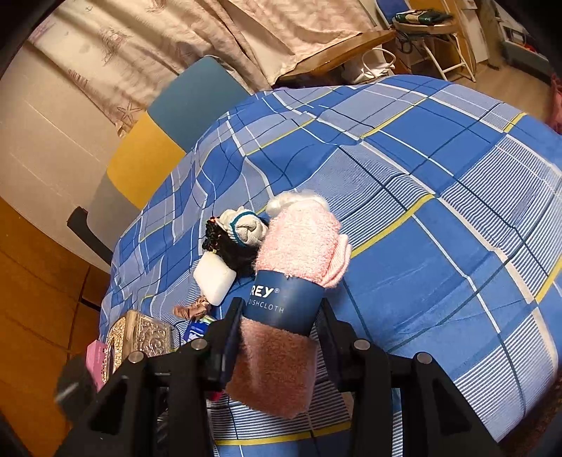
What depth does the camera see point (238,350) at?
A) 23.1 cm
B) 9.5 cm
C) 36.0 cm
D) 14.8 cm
B
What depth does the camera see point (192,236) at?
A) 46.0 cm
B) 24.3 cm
A
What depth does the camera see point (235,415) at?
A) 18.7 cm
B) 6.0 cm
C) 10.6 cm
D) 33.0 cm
A
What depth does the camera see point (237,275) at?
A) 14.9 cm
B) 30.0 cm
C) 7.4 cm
B
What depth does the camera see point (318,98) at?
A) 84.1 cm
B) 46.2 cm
B
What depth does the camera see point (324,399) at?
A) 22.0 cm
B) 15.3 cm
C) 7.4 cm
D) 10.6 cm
B
